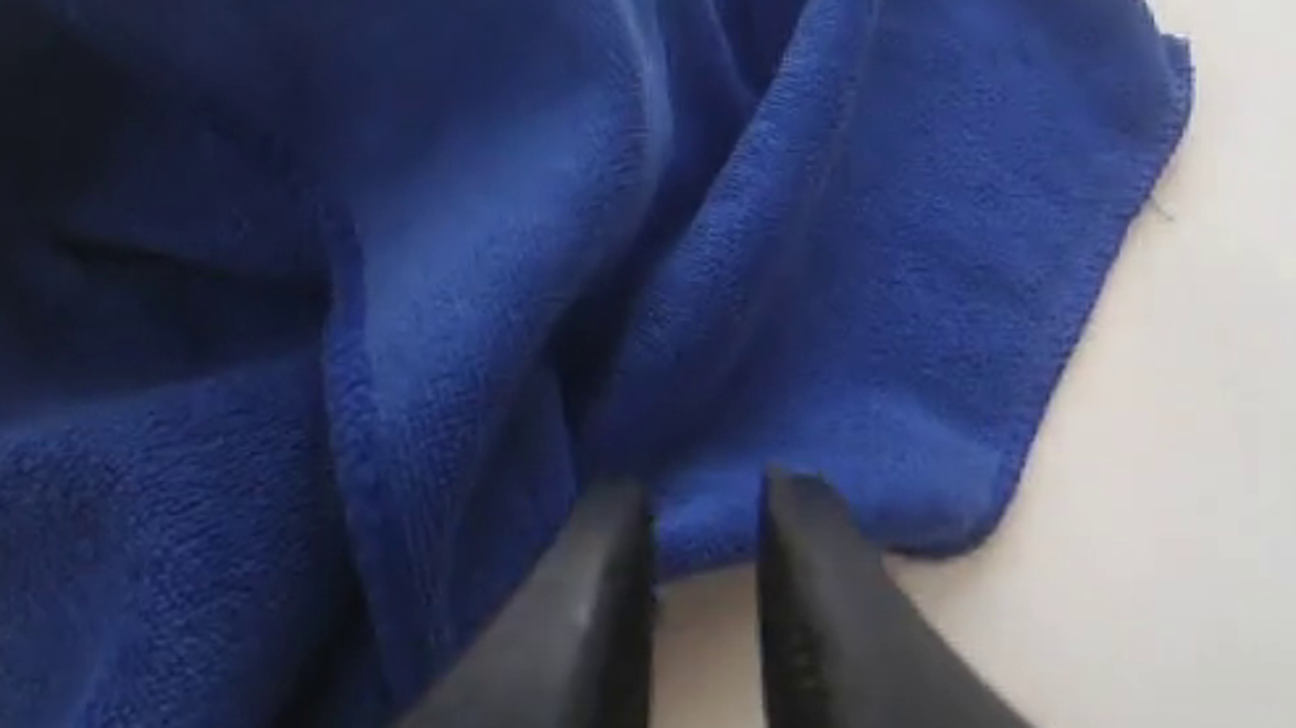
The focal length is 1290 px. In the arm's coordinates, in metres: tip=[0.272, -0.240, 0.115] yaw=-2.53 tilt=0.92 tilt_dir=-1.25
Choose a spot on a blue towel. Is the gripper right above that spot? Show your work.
Blue towel: pixel (432, 93)
Where the gripper would land: (481, 719)
Offset right in the image ≈ -0.024 m
Offset up in the image ≈ 0.083 m
Image right, in the arm's axes = (cos(yaw), sin(yaw)) = (cos(-2.53), sin(-2.53)) = (-0.819, -0.574)
Image up, in the arm's axes = (-sin(yaw), cos(yaw)) = (0.574, -0.819)
Move = offset right × image right + offset up × image up = -0.024 × (-0.819, -0.574) + 0.083 × (0.574, -0.819) = (0.067, -0.054) m
New position = tip + move = (0.272, -0.240) + (0.067, -0.054) = (0.339, -0.294) m
Distance to move = √(0.067² + (-0.054)²) = 0.086 m
Lined up (within 0.02 m)? 0.086 ≥ 0.02, so no
